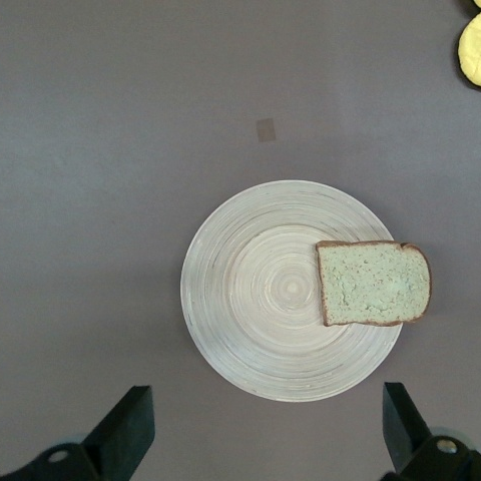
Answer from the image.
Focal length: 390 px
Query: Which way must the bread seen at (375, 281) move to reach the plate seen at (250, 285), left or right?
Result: Left
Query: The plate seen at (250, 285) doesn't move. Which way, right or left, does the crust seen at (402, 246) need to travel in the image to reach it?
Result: Left
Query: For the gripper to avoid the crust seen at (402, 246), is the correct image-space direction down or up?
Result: Down
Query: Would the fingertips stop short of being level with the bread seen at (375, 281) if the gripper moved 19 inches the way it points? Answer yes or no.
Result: No
